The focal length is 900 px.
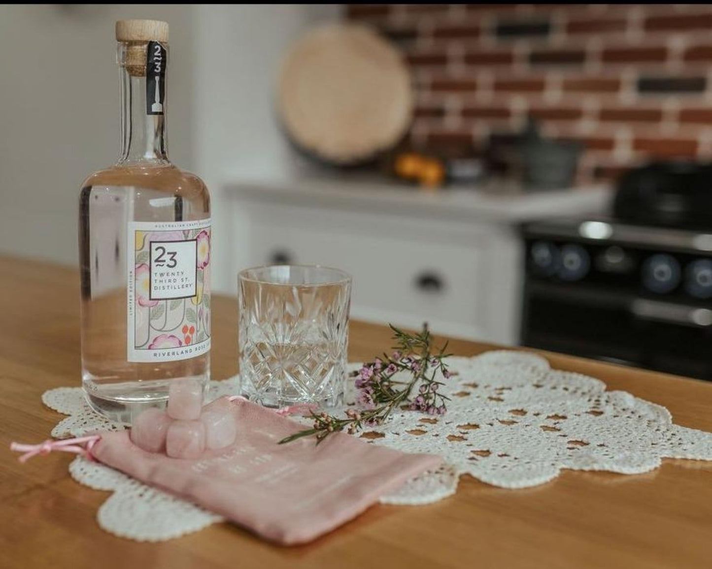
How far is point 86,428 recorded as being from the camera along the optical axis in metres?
0.76

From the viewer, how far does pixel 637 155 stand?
8.54ft

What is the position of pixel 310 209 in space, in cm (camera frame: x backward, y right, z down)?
(-249, -13, -21)

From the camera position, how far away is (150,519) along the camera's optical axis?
1.94 ft

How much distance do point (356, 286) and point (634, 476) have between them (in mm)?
1788

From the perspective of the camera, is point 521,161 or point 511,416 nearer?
point 511,416

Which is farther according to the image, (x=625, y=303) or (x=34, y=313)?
(x=625, y=303)

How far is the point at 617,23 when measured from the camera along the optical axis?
2574mm

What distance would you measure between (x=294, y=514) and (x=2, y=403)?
38 centimetres

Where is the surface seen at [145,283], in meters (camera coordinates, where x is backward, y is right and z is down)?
(-0.75, -0.18, 0.00)

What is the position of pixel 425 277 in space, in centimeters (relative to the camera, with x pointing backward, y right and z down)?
(-229, 18, -2)

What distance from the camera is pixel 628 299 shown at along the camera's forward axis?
200 cm

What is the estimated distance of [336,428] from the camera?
2.35 ft

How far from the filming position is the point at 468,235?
219cm

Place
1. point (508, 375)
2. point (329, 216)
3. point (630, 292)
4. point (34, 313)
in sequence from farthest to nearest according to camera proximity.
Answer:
point (329, 216) → point (630, 292) → point (34, 313) → point (508, 375)

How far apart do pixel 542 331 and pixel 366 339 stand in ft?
3.74

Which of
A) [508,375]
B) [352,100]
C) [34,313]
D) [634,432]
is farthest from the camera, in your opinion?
[352,100]

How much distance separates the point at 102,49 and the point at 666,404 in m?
2.33

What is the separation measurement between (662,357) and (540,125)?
40.2 inches

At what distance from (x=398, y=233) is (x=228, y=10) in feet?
2.84

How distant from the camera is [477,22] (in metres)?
2.84

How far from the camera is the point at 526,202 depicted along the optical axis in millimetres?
2154

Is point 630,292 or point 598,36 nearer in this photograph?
point 630,292
